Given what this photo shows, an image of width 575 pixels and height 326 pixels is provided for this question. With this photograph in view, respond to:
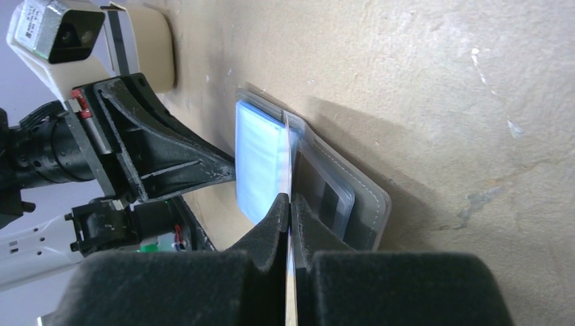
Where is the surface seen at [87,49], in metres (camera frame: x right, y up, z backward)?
(-0.157, 0.090, -0.222)

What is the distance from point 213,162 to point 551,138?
0.702ft

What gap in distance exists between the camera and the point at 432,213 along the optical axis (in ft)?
0.39

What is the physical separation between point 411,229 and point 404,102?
55 mm

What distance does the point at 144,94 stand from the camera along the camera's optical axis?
0.24m

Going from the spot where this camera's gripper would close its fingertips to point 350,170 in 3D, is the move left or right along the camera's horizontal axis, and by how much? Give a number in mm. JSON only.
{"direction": "right", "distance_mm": 29}

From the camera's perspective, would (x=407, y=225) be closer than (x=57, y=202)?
Yes

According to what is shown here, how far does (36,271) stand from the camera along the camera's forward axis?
395mm

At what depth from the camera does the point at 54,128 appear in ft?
0.76

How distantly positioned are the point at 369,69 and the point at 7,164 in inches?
11.36

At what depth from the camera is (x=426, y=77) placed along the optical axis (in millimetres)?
110

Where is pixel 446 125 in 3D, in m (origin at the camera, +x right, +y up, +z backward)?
(0.056, 0.016, -0.107)

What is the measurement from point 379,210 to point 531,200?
53mm

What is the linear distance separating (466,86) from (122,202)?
242 mm

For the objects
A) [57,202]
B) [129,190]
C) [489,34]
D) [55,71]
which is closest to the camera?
[489,34]

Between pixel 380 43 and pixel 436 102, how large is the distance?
0.04m

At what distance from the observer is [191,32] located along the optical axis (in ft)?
0.98

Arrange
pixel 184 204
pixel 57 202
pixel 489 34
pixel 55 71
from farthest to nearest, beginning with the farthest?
pixel 57 202 > pixel 184 204 > pixel 55 71 > pixel 489 34

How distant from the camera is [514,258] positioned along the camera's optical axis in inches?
3.85

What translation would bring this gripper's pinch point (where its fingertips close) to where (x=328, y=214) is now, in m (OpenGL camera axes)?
(0.020, -0.009, -0.006)

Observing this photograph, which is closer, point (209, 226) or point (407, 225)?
point (407, 225)

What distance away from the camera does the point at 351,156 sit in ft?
0.49

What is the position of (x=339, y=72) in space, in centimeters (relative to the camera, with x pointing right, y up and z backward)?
(2.3, 4.7, -14.6)

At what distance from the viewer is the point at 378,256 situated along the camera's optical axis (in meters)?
0.03

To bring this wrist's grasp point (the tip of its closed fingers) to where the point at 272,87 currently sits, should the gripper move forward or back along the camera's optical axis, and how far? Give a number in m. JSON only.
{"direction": "forward", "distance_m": 0.048}

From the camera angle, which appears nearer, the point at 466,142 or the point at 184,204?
the point at 466,142

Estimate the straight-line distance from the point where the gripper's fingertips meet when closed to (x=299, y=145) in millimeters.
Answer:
36
